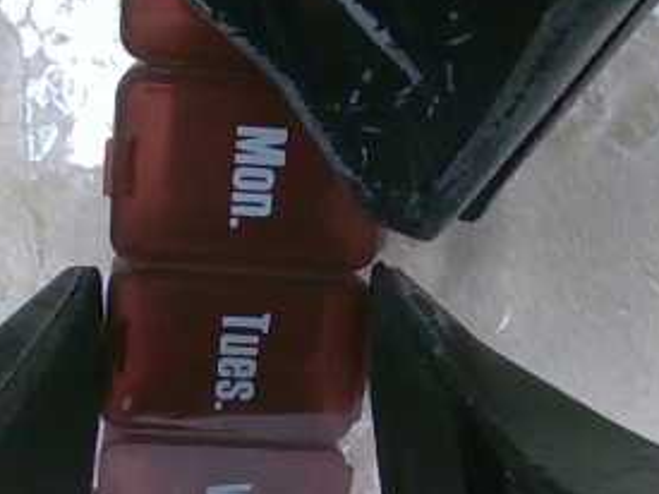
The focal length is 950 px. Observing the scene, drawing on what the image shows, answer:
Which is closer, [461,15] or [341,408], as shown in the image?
[461,15]

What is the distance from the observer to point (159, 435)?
14.4 centimetres

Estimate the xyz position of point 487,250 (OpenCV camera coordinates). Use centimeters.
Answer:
(2.6, 0.0, 16.0)

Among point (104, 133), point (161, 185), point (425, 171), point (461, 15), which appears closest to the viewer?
point (461, 15)

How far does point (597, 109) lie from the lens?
0.151 meters

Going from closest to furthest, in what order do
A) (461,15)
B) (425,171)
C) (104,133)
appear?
(461,15) → (425,171) → (104,133)

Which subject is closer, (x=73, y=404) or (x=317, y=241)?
(x=73, y=404)

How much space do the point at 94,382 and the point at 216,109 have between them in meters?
0.042

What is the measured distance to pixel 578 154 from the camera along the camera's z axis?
0.153 m

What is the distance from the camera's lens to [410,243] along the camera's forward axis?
0.523 feet

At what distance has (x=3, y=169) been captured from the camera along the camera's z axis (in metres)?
0.156

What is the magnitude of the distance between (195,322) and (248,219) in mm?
17

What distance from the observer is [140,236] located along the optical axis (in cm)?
13.1

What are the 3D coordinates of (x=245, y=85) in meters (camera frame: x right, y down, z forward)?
(-0.011, -0.022, 0.125)

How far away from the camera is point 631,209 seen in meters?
0.157

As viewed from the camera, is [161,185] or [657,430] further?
[657,430]

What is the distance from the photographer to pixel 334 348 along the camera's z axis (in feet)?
0.462

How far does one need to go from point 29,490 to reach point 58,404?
1.4cm

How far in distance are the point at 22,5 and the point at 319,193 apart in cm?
5.9

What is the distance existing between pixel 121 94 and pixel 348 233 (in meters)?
0.037

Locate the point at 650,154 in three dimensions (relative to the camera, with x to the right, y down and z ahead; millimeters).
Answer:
(50, -15, 153)

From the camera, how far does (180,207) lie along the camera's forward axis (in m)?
0.130
